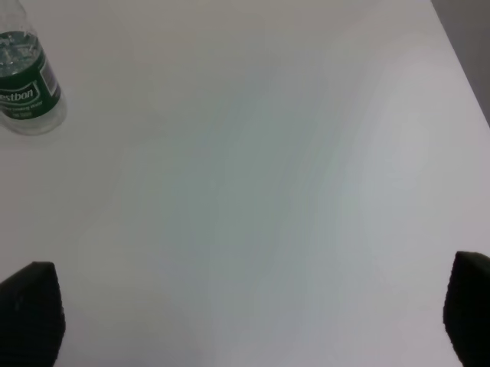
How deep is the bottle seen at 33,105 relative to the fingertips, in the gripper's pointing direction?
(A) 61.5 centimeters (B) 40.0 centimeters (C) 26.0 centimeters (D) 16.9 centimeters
C
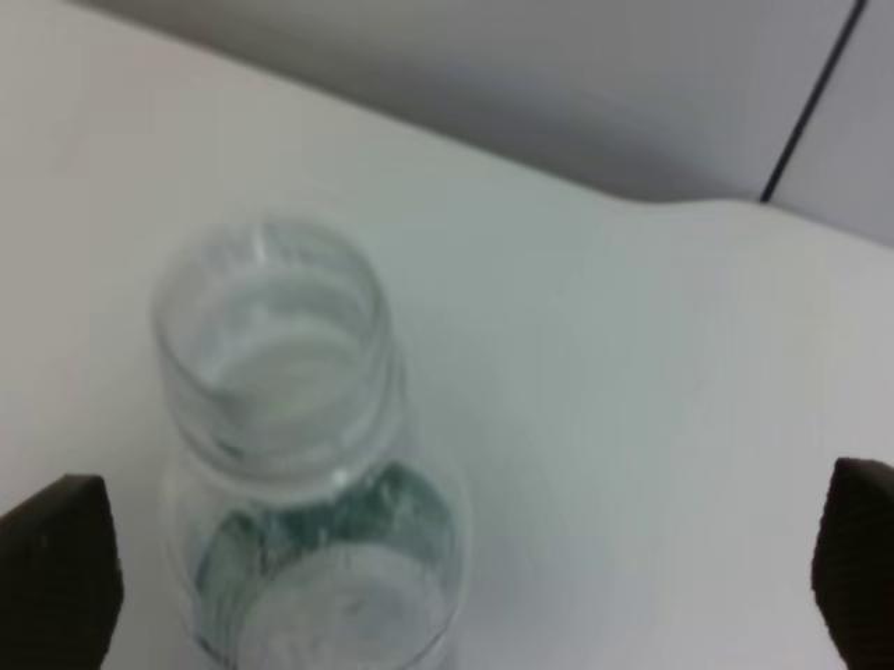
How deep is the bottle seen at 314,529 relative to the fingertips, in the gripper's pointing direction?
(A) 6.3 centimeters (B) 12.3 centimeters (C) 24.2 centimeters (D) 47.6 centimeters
B
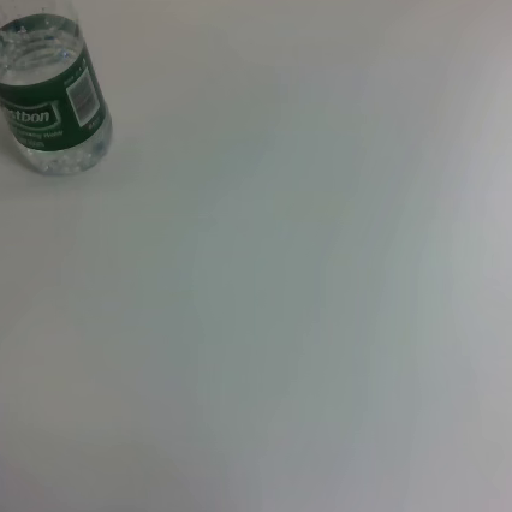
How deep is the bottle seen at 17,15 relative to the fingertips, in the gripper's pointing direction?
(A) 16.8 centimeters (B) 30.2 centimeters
B
